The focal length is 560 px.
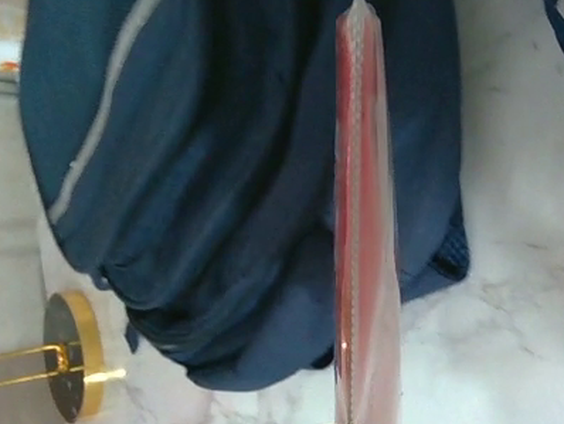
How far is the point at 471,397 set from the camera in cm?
24.9

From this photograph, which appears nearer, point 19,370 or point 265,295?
point 265,295

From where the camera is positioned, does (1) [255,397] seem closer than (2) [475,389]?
No

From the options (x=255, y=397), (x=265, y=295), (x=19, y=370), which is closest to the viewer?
(x=265, y=295)

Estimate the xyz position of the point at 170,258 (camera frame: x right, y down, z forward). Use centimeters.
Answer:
(-5.4, 2.3, 28.1)

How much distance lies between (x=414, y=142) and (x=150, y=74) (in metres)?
0.112

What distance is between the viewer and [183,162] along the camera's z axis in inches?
9.42

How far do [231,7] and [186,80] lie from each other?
0.031 m

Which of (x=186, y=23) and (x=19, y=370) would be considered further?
(x=19, y=370)

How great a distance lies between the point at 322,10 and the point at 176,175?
91 millimetres

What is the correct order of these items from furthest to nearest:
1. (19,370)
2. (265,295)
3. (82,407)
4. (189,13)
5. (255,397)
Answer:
1. (19,370)
2. (82,407)
3. (255,397)
4. (265,295)
5. (189,13)

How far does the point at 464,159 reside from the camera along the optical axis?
0.252m

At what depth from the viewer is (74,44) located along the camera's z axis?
11.30 inches

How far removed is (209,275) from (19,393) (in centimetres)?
65.2

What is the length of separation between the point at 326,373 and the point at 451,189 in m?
0.152

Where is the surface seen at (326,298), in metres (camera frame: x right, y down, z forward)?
(0.020, 0.039, 0.251)

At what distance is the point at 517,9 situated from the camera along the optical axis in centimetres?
23.0

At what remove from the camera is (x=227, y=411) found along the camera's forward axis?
0.425 metres

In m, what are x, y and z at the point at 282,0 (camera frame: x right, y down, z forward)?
(0.001, -0.077, 0.209)

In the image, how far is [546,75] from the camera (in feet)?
0.721

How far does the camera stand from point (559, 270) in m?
0.215

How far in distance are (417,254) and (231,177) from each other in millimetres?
87

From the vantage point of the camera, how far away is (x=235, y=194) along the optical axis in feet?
0.768
